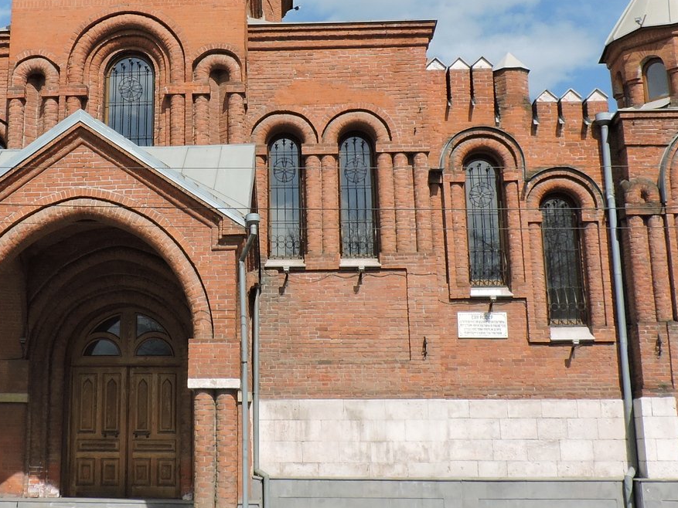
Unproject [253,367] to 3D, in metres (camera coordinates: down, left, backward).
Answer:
(1.98, 1.53, -18.28)

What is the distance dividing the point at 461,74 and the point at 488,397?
19.7ft

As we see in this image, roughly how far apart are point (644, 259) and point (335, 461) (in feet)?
21.5

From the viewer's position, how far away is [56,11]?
19325 mm

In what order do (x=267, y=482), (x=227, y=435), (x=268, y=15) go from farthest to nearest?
(x=268, y=15) > (x=267, y=482) > (x=227, y=435)

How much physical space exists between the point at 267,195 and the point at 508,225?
442 cm

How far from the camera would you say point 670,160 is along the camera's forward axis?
19.7 m

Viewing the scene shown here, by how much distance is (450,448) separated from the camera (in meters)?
18.6

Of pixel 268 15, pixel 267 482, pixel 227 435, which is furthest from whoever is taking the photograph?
pixel 268 15

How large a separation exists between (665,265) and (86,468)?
36.0 feet

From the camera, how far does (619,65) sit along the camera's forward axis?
23.2m

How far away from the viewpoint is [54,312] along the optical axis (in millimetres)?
18670

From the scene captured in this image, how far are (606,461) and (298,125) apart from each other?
25.9ft

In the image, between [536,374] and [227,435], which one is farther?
[536,374]

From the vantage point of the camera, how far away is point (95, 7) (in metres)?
19.4

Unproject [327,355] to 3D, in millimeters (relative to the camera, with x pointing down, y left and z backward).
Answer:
(1764, 251, -18574)

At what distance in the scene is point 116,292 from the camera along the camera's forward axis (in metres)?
18.9

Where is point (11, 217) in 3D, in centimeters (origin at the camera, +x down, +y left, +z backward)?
(-55, 506, -1540)

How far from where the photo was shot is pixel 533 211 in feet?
63.9

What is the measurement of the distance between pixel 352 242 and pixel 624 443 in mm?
5698

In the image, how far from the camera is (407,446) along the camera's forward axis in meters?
18.5

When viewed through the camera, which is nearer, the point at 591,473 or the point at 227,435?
the point at 227,435

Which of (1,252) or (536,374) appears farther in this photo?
(536,374)
